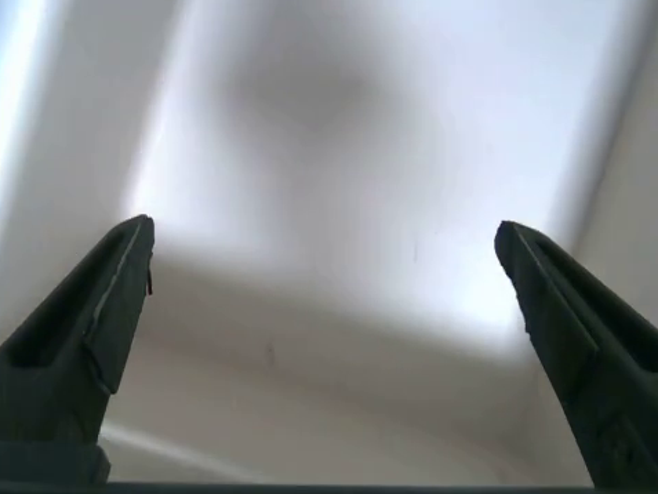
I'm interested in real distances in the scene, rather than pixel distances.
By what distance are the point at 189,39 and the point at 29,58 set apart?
6.32 inches

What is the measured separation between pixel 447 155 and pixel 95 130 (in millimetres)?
243

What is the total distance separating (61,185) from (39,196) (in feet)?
0.064

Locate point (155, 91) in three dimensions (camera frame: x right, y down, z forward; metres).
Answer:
(-0.125, -0.112, 0.319)

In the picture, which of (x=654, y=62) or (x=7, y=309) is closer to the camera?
(x=7, y=309)

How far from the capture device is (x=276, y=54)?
13.27 inches

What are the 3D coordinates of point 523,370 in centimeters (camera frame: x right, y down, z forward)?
(14.6, 9.4, 35.7)

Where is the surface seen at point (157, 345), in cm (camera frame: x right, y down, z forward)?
(-13.7, 7.9, 35.6)

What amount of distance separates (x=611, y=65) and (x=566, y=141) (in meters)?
0.063

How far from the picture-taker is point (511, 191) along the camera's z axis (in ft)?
1.161

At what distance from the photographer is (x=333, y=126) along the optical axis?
34.4 centimetres

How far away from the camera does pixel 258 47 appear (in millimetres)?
335

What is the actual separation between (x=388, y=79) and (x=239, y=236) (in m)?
0.162

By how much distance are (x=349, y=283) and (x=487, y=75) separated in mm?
186

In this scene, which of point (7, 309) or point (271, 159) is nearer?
point (7, 309)

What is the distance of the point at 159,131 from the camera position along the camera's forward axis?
1.084 ft

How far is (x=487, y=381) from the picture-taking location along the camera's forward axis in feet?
1.177

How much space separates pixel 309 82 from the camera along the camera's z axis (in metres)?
0.340

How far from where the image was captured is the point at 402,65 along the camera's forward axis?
13.55 inches

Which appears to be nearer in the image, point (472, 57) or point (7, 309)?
point (7, 309)

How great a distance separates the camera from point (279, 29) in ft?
1.102
